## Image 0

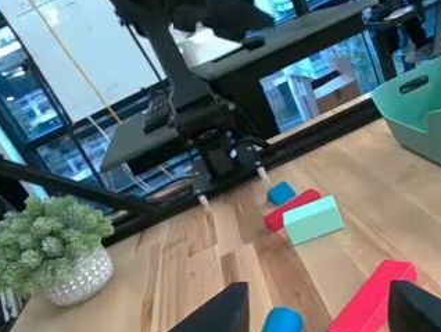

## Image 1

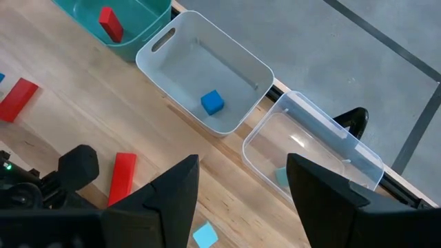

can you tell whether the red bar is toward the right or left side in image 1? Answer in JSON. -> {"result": "left"}
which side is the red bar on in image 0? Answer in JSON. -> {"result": "right"}
